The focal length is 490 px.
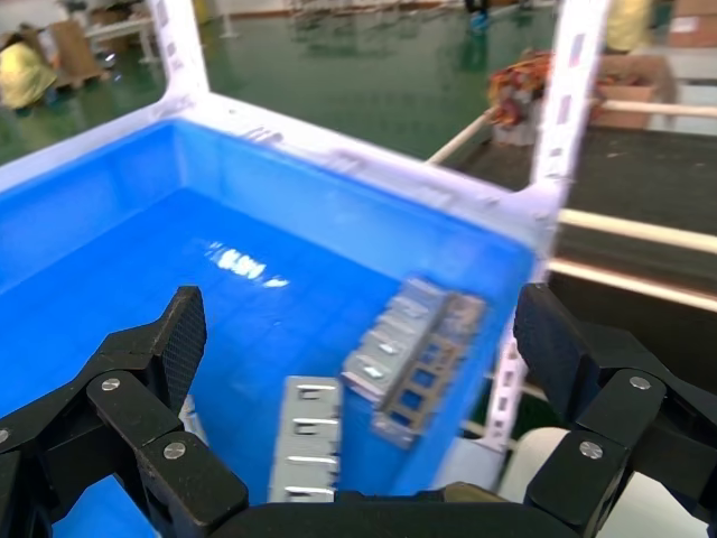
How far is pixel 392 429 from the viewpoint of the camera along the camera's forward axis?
0.966 feet

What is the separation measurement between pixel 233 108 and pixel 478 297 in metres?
0.439

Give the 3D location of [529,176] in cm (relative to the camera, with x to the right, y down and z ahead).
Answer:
(41.8, -22.7, 122.3)

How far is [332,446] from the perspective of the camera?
275mm

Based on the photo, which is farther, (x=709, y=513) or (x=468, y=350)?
(x=468, y=350)

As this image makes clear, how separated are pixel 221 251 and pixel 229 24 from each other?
5.515 meters

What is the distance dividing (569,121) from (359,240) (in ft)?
0.691

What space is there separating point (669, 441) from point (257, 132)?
0.590 m

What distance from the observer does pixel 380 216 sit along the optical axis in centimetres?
39.4

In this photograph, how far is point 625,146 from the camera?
1.315 metres

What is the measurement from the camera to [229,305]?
0.376 meters

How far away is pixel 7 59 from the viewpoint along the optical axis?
134.94 inches

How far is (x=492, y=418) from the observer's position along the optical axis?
67.8cm

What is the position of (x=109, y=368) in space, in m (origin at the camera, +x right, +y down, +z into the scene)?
(-0.058, 0.023, 0.109)

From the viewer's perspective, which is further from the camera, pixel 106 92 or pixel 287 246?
pixel 106 92

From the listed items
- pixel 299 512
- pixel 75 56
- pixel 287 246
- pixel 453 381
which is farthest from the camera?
pixel 75 56

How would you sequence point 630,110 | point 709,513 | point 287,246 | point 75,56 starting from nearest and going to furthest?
1. point 709,513
2. point 287,246
3. point 630,110
4. point 75,56

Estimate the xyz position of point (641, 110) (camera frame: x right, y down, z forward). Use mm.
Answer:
(766, -430, 1364)

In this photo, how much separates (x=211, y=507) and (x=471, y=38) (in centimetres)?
486.6

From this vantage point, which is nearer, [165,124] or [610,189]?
[165,124]

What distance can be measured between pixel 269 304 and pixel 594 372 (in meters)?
0.291

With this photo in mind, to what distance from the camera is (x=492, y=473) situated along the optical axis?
0.655 meters

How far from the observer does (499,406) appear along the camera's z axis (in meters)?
0.662
